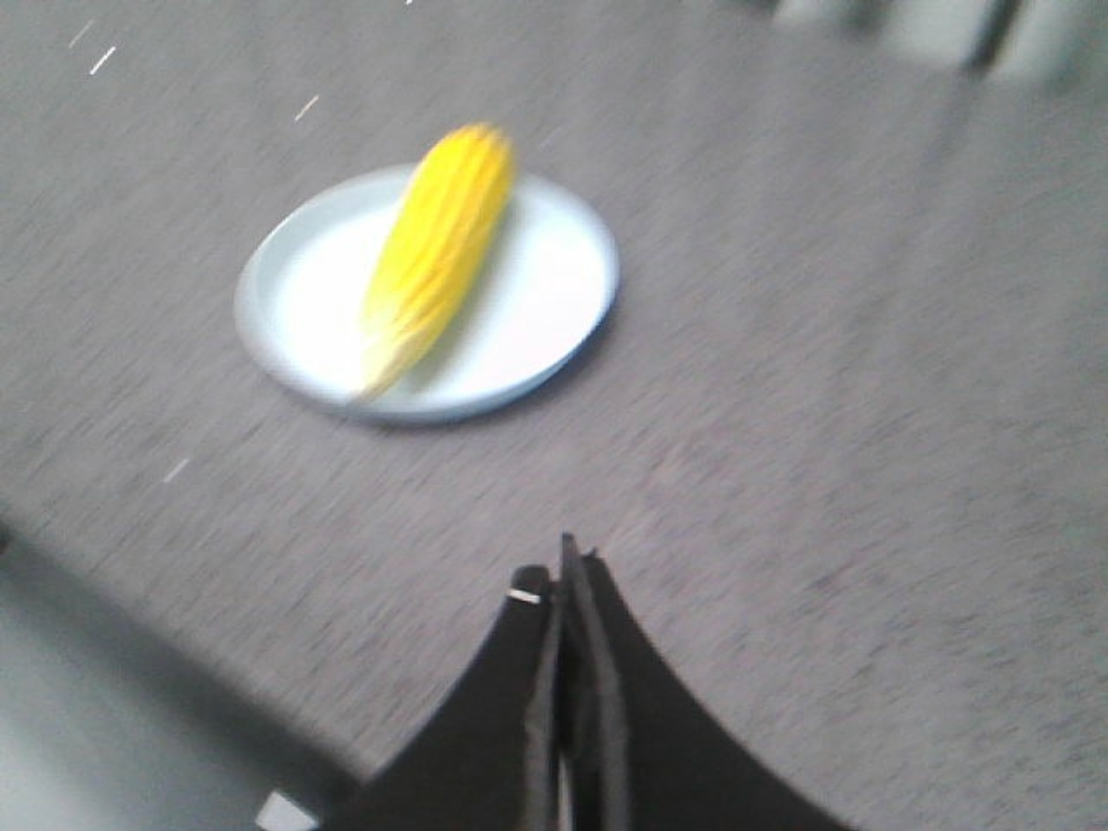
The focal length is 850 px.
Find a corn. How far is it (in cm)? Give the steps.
Location: (456, 198)
Edges: (384, 243), (472, 279)
Size in pixels = sqrt((472 - 384)**2 + (279 - 243)**2) = 95 px
Actual size ~ 4.6 cm
Distance = focal length * actual size / size in pixels = 850 * 4.6 / 95 = 41.2 cm
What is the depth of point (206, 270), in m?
0.47
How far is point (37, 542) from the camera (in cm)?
35.1
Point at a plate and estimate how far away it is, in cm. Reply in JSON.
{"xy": [544, 289], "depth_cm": 45.7}
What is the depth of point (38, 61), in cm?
62.1
